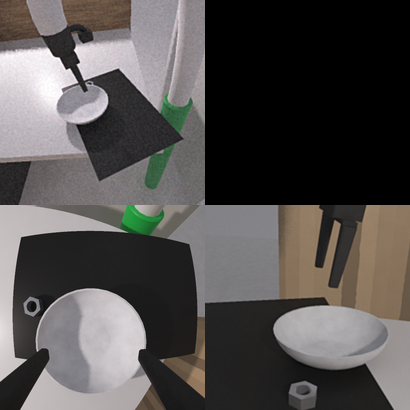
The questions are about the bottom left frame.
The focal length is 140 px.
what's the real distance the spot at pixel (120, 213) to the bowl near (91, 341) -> 57.6 cm.
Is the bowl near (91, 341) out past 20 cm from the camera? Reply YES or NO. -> YES.
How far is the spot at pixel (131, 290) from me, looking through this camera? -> 24.8 cm.
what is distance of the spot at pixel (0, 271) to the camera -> 23.0 cm.
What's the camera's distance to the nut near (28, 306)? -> 22.5 cm.
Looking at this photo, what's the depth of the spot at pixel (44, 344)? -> 20.3 cm.
